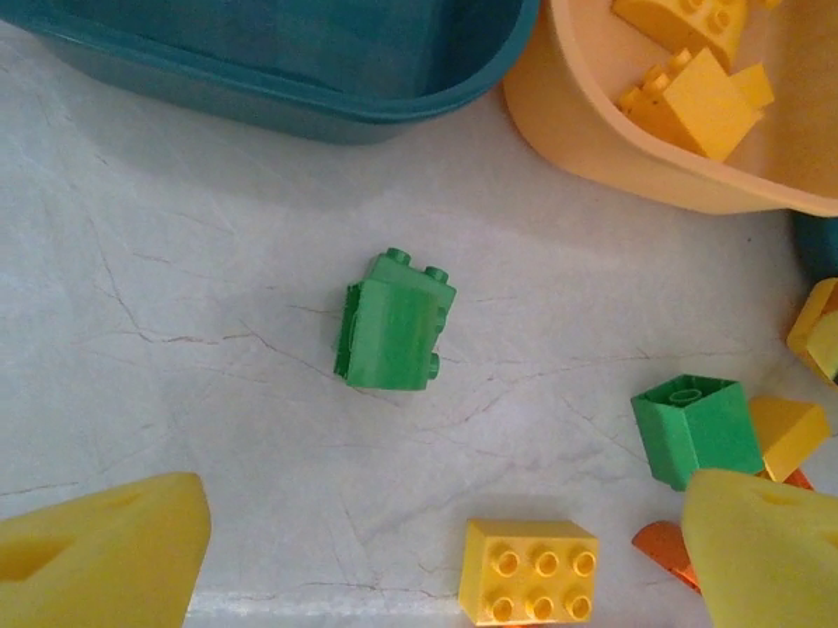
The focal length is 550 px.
Going left to right through the image, is the yellow lego located at (531,569) the first of the green lego located at (395,320) and the yellow lego located at (531,569) you would count?
Answer: No.
To wedge a folded napkin into the gap between the yellow lego located at (531,569) and the green lego located at (395,320), which side of the green lego located at (395,320) should it go against, from the camera's view: left or right?
Answer: Right.
